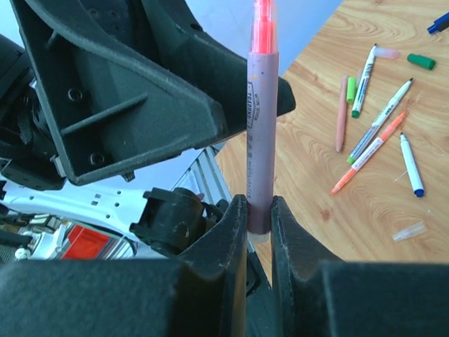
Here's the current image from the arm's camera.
The horizontal offset in the image from the tool tip to the green cap near x=423, y=61 is 0.207 m right.
The approach depth from the fingertips to the green cap near x=423, y=61 is about 0.271 m.
